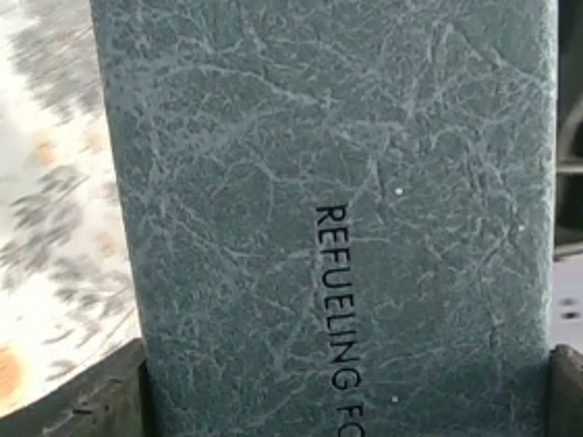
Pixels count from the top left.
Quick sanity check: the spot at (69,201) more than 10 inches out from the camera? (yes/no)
Yes
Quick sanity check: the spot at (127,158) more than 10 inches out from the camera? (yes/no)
No
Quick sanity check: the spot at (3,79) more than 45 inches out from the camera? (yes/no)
No
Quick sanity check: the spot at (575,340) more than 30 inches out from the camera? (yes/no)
No
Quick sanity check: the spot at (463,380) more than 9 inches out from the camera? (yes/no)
No
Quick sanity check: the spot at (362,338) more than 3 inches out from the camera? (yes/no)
Yes
